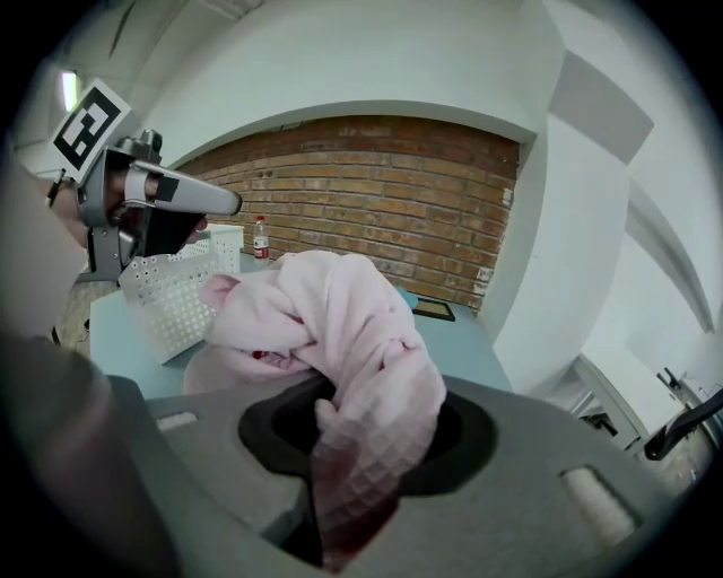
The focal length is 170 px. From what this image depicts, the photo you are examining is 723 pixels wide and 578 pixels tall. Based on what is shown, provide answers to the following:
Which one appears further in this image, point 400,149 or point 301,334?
point 400,149

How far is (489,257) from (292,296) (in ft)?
2.317

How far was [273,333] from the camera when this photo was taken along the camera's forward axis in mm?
95

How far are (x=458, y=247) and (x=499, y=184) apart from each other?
290mm

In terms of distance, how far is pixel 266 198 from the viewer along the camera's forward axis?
0.752 meters

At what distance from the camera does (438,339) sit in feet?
1.359

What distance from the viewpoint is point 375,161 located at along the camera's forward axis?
0.576 m

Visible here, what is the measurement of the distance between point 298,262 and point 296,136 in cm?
88.4

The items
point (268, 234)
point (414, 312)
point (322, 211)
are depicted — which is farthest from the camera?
point (268, 234)

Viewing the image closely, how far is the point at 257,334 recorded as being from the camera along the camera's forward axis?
94 mm

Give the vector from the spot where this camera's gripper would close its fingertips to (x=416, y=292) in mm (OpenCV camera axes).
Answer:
(219, -19, 585)

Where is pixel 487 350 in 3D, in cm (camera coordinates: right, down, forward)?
(33.3, 18.0, 39.1)

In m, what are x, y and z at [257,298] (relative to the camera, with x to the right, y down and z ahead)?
(-0.069, 0.009, 0.099)

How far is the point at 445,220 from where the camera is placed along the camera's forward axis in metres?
0.577

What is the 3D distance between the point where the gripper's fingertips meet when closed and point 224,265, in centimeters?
33.5

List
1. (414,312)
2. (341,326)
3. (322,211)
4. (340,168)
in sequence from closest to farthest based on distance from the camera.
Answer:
(341,326) → (414,312) → (340,168) → (322,211)

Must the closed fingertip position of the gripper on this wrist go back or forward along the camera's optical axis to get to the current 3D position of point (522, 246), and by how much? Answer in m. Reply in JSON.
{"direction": "forward", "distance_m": 0.303}

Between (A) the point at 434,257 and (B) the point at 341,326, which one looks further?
(A) the point at 434,257

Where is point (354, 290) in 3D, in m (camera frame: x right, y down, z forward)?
(-0.007, 0.004, 0.104)

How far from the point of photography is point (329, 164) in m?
0.623

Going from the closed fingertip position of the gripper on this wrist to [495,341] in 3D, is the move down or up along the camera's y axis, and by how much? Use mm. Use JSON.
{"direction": "down", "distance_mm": 131}

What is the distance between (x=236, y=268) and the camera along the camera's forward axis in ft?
1.040

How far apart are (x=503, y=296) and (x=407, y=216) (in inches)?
17.42

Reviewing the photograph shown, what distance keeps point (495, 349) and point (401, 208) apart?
600 mm

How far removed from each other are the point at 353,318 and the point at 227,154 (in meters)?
1.347

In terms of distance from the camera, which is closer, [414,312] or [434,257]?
[414,312]

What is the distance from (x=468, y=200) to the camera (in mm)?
530
